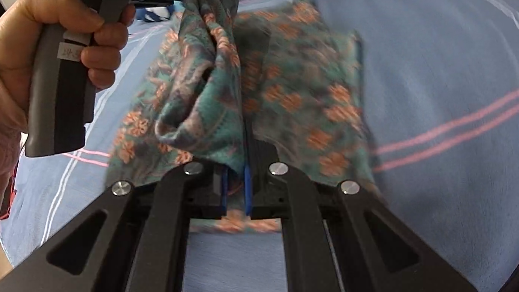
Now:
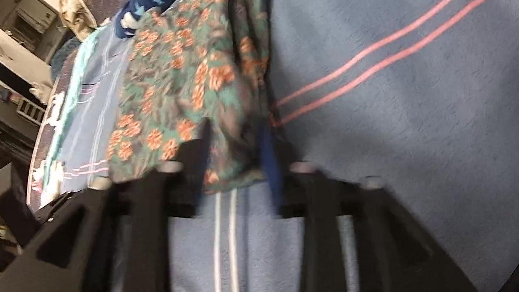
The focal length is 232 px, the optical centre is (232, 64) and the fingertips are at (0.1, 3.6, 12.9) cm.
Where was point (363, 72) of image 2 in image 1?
[442, 142]
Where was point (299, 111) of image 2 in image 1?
[391, 164]
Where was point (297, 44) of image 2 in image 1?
[389, 103]
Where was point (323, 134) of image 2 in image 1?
[410, 187]
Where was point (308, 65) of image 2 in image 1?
[399, 125]
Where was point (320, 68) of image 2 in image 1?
[408, 130]
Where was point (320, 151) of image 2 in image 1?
[407, 201]
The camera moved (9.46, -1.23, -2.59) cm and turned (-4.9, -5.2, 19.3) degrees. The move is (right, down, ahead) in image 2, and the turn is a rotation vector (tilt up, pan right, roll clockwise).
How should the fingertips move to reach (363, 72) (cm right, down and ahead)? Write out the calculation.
Same point in image 1: (442, 142)
Lens distortion: too large to triangulate
Depth ≈ 12.2 cm
Right of the camera ≈ 7.8 cm
Down from the camera ≈ 0.4 cm
From the fingertips = (right, down, depth) - fingertips = (7.8, 0.4, 12.2) - (0.1, 3.6, 12.9) = (7.7, -3.2, -0.7) cm
If I closed now, would that point be between the fingertips? no
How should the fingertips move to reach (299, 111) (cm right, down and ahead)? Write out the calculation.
Same point in image 1: (391, 164)
Lens distortion: too large to triangulate
Depth ≈ 14.2 cm
Right of the camera ≈ 4.3 cm
Down from the camera ≈ 3.0 cm
From the fingertips = (right, down, depth) - fingertips = (4.3, 3.0, 14.2) - (0.1, 3.6, 12.9) = (4.2, -0.6, 1.3) cm
If I closed now, would that point be between the fingertips? maybe
